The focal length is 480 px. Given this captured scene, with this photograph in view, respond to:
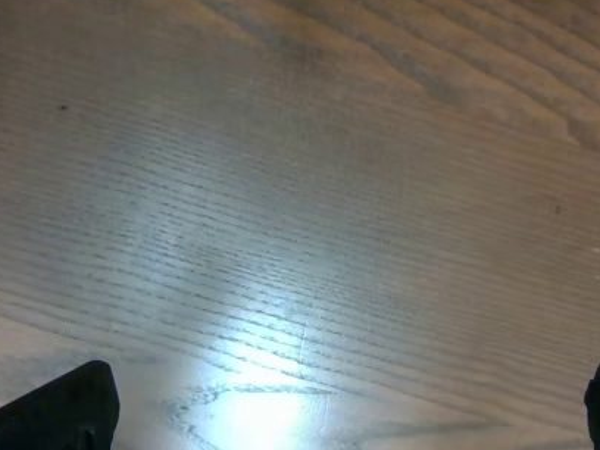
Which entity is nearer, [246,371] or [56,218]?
[56,218]

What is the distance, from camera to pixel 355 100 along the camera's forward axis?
0.786 ft

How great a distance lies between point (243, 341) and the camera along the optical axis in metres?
0.283

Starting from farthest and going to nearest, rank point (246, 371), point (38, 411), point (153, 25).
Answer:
1. point (246, 371)
2. point (153, 25)
3. point (38, 411)

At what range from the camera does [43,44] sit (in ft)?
0.768

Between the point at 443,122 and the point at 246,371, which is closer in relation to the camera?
the point at 443,122

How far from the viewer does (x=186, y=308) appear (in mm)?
276

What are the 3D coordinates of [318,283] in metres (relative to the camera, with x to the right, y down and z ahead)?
(0.011, 0.033, 0.271)

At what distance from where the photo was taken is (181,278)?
270 mm

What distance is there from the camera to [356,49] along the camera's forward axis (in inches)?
9.13

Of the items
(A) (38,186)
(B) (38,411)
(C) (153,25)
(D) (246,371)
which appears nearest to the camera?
(B) (38,411)

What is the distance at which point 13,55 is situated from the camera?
23.6cm

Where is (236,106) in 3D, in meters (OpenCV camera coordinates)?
(-0.031, -0.059, 0.241)

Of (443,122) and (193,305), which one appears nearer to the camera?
(443,122)

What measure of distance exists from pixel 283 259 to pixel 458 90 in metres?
0.129

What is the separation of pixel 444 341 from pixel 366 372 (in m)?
0.051

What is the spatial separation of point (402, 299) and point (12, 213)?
0.698 feet

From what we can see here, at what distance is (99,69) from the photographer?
0.237 m

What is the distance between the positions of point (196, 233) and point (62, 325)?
94 mm

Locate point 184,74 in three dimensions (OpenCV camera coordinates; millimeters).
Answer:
(-55, -73, 237)

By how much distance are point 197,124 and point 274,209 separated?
0.058 m

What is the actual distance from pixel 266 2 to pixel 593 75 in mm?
171

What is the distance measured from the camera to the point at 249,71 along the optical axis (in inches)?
9.29
